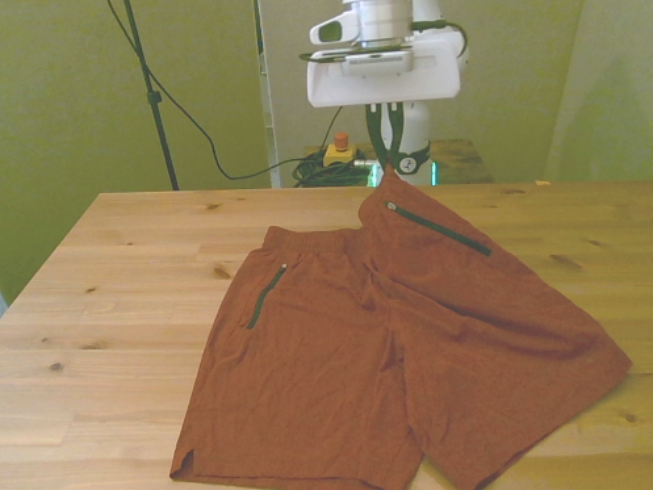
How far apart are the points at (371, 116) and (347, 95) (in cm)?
4.3
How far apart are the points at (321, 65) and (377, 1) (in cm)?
10.8
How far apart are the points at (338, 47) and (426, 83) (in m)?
0.121
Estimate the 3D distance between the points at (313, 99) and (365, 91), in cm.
7.2
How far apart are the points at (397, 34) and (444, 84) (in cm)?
8.8
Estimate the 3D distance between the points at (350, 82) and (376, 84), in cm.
3.5
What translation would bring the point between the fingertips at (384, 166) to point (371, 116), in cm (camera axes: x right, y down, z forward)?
-2.1, -6.4, -3.3
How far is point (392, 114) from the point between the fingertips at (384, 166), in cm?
7.5
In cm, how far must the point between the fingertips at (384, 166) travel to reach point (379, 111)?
8.0
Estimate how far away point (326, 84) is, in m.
0.682
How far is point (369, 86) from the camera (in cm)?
67.3
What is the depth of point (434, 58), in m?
0.649
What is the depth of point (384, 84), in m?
0.669
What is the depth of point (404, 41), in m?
0.646
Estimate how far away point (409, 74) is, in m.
0.659
